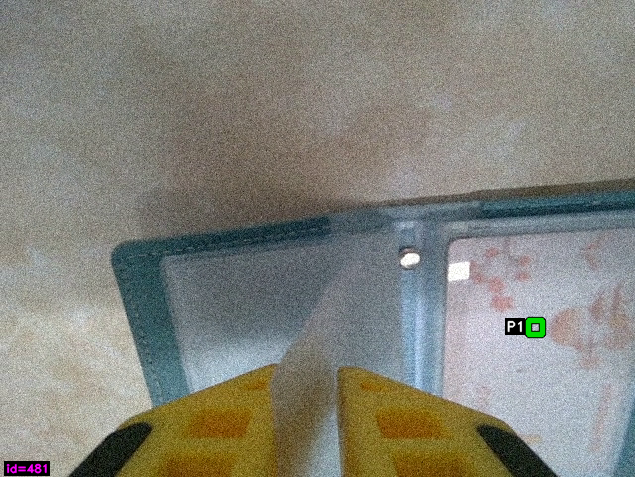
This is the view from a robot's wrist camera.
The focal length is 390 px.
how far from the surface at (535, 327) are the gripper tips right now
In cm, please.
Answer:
6.8 centimetres.
